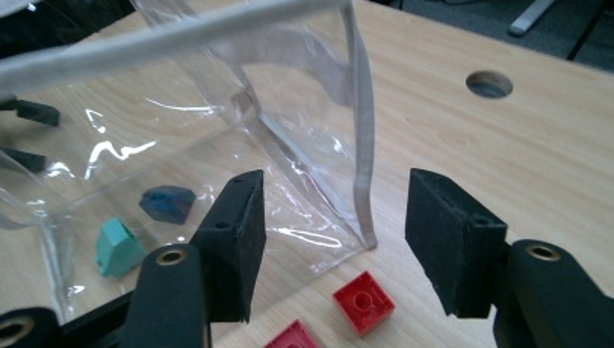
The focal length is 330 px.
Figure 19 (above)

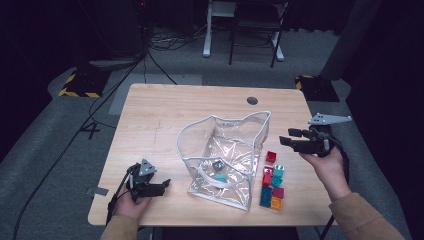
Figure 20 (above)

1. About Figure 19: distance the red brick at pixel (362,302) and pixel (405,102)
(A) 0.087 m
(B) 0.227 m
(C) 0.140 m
(B) 0.227 m
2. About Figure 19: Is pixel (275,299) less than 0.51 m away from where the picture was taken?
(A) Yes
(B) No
(A) Yes
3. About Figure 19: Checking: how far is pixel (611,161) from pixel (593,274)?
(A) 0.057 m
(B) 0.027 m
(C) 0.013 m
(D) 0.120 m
(D) 0.120 m
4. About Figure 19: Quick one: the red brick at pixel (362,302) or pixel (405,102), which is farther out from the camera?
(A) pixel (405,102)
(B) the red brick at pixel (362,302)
(A) pixel (405,102)
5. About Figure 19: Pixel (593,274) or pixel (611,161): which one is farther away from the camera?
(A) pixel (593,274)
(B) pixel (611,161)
(B) pixel (611,161)
